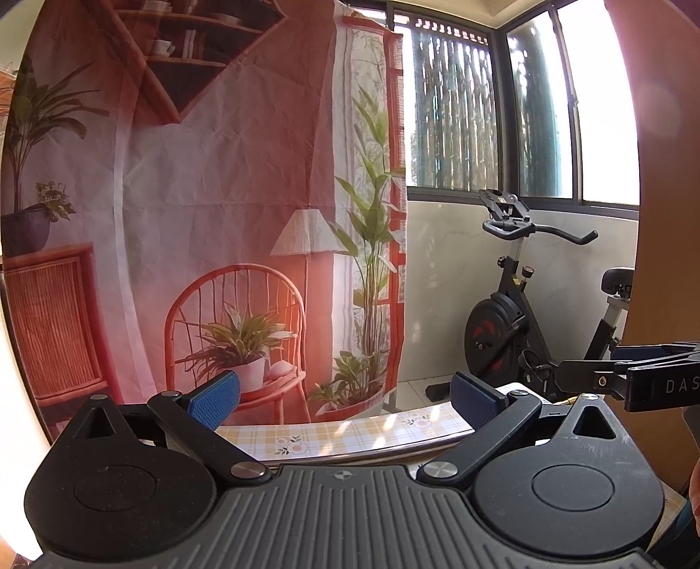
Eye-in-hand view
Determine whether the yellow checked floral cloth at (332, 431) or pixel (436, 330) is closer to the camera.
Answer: yellow checked floral cloth at (332, 431)
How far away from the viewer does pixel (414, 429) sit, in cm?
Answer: 63.1
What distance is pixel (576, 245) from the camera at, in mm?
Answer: 1176
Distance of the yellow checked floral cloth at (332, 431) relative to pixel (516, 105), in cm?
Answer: 204.8
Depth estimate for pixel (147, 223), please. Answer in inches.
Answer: 22.2
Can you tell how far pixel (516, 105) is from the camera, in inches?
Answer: 61.6
